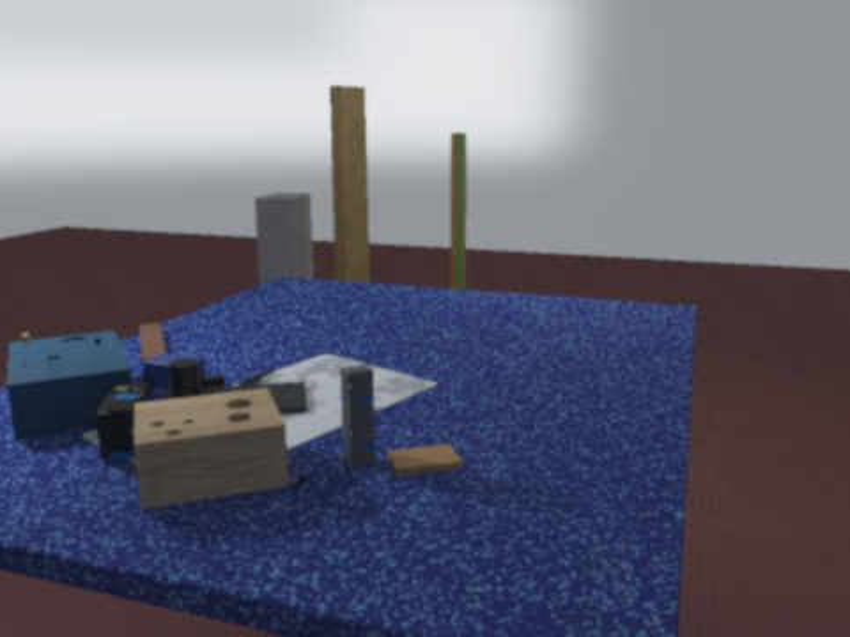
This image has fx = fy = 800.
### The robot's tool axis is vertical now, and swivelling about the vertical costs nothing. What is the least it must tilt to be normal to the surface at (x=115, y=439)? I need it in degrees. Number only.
90

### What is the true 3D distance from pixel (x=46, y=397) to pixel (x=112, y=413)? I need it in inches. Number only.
5

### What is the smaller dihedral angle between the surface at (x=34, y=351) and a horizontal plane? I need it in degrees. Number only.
1

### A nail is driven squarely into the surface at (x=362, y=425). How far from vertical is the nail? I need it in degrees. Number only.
90

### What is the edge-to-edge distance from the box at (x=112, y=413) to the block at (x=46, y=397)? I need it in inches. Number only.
1

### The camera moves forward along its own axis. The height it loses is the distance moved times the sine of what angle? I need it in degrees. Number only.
15

